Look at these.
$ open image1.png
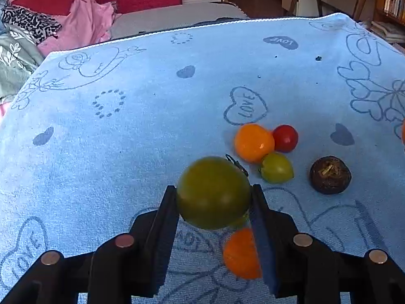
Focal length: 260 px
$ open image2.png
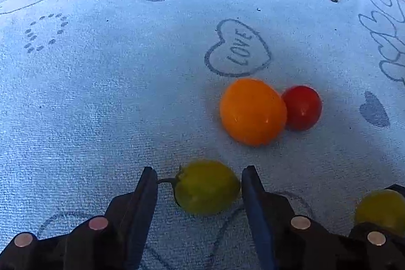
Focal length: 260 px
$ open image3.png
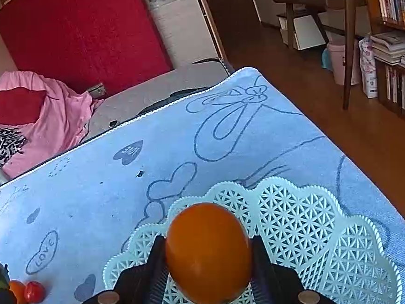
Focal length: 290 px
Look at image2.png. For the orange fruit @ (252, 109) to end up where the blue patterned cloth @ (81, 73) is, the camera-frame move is 11.9 cm left, 2.7 cm up and 4.4 cm forward.
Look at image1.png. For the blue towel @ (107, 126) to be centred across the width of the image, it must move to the right.
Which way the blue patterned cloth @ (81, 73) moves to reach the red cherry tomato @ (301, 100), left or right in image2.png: right.
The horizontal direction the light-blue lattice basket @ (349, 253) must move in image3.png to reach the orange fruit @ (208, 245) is left.
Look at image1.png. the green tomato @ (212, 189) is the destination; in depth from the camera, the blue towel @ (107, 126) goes closer
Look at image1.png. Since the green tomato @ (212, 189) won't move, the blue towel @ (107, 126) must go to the right in the image to meet it.
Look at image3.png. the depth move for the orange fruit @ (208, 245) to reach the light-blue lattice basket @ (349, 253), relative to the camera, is farther
